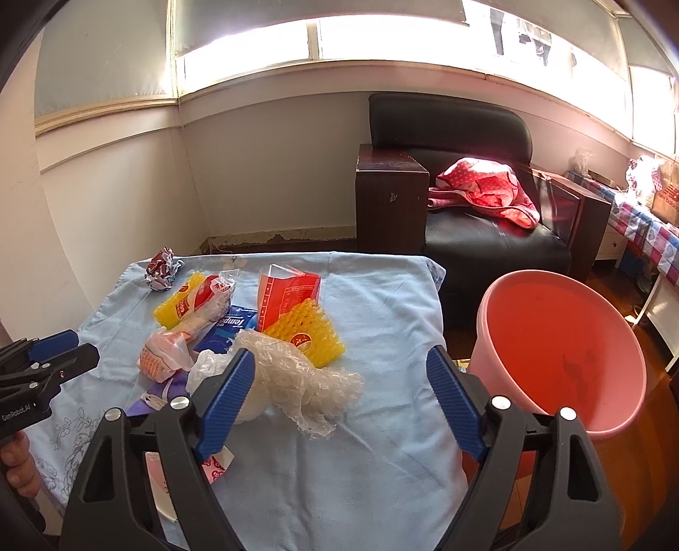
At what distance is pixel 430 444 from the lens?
152mm

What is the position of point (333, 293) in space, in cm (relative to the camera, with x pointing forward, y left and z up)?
(31.3, 0.9, -1.8)

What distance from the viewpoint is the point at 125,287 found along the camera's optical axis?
33.2 cm

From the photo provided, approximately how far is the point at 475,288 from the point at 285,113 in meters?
1.10

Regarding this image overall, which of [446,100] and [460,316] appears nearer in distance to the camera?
[460,316]

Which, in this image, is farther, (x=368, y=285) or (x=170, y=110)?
(x=170, y=110)

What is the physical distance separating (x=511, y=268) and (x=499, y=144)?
25.75 inches

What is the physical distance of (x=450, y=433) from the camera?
155 millimetres

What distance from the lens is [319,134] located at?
1.11 metres

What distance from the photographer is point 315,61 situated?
0.88 m

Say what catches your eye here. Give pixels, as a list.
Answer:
- pink bin (560,352)
- crinkly clear plastic wrap (297,377)

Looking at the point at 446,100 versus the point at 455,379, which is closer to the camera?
the point at 455,379

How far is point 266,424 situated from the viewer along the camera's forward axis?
179 millimetres

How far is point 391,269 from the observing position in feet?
1.12

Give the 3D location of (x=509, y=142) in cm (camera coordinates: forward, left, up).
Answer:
(87.6, -75.9, 61.5)

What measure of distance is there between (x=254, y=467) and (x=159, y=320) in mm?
191

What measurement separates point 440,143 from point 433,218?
1.419 ft

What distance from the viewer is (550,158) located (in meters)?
1.07
